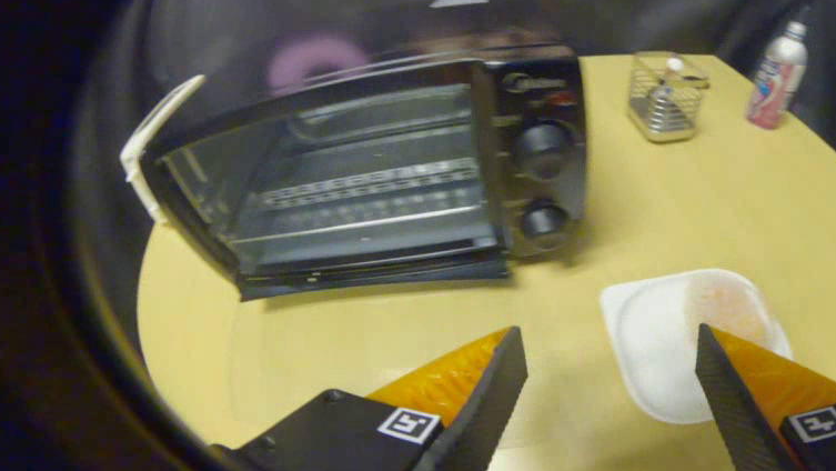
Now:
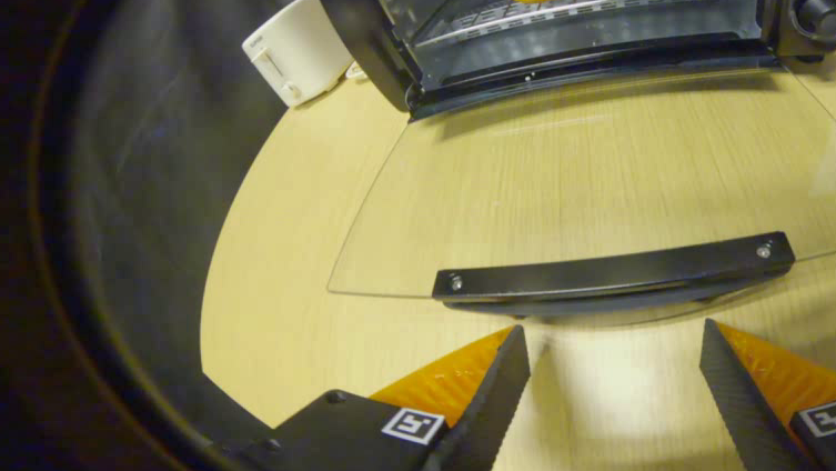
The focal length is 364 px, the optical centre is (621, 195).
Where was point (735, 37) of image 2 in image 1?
[474, 245]
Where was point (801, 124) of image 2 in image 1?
[529, 322]
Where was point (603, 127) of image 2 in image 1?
[374, 321]
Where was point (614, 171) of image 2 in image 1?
[382, 365]
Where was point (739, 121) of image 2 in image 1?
[476, 321]
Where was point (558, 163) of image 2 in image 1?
[346, 353]
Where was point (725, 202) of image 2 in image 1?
hidden
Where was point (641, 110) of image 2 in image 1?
[401, 306]
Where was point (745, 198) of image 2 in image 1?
hidden
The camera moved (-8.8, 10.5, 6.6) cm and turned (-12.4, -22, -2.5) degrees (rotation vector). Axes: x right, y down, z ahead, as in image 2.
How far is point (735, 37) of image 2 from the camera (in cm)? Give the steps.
In image 1: (474, 245)
Lens distortion: too large to triangulate
Depth by eye ≈ 22.0 cm
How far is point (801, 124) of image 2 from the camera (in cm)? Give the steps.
In image 1: (529, 322)
Lens distortion: too large to triangulate
Depth by eye ≈ 21.8 cm
